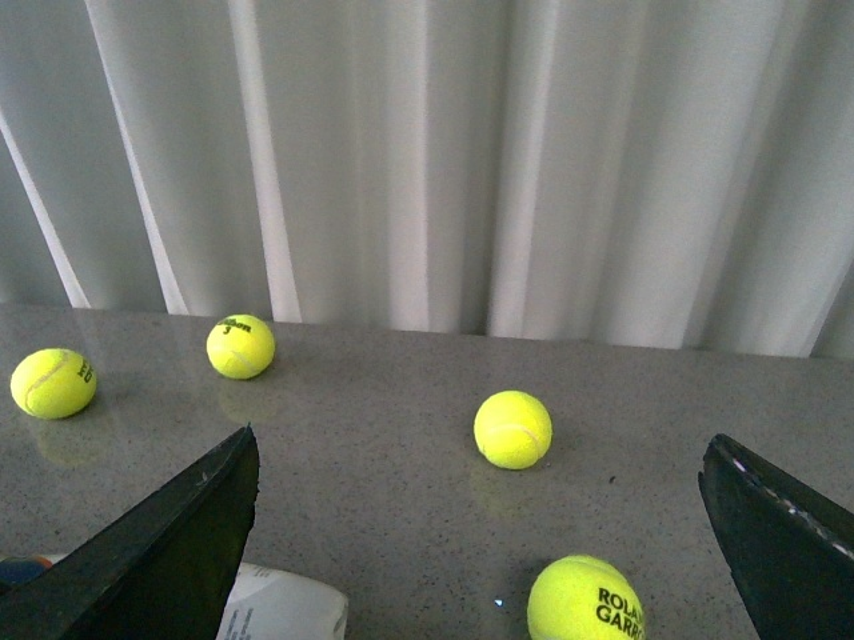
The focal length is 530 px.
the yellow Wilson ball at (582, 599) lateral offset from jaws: Right by 3.1 inches
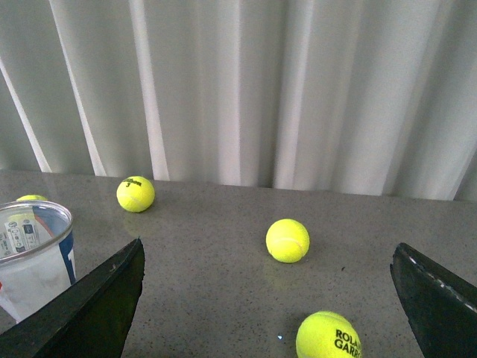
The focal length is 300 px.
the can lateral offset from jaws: Left by 6.3 inches
